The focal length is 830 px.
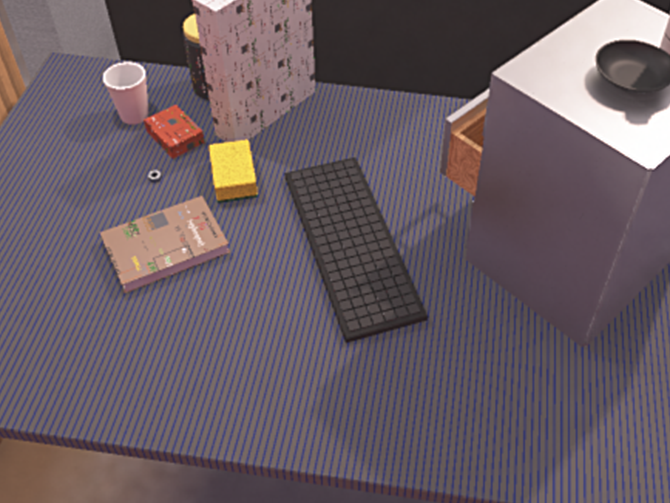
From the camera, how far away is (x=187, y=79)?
64.18 inches

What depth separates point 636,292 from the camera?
1269 millimetres

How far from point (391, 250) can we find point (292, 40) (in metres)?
0.427

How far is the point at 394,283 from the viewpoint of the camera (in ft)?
4.227

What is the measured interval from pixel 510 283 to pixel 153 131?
0.688 m

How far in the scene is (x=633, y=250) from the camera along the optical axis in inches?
43.09

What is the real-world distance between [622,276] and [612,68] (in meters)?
0.292

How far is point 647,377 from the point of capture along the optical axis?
119.2 centimetres

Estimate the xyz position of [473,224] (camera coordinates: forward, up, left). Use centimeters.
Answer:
(126.3, 4.1, -21.1)

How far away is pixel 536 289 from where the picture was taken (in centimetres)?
123.2

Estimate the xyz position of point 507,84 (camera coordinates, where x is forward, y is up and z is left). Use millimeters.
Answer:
(1030, 211, -217)

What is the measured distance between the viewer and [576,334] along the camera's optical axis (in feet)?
3.996

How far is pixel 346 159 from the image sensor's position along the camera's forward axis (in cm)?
146.4

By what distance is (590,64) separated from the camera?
1.050 meters

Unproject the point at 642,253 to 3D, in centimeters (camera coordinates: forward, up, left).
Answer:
(114.6, -0.4, -43.2)

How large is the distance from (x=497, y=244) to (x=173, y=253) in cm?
50.5

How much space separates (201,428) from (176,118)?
1.988 feet
